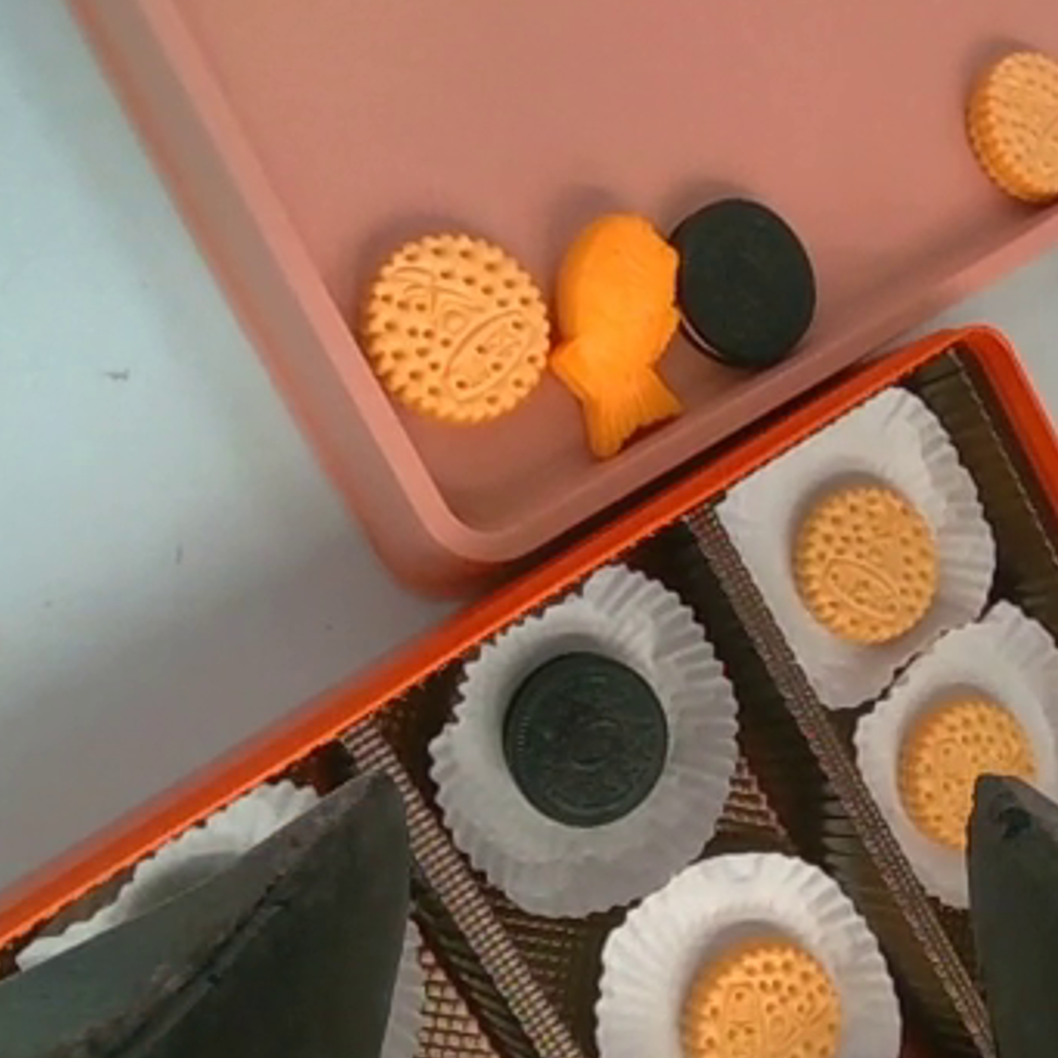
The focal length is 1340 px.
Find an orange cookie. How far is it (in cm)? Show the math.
Position in the image: (457, 305)
Endpoints: (456, 237), (456, 423)
Apparent span = 423 - 237 = 186 px
Actual span ≈ 4.7 cm
Depth = focal length × actual span / apparent span = 1340 × 4.7 / 186 = 33.9 cm
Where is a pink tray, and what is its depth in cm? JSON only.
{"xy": [494, 66], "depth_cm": 35.9}
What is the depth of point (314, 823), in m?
0.124
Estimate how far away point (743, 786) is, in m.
0.379
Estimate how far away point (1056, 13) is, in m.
0.451
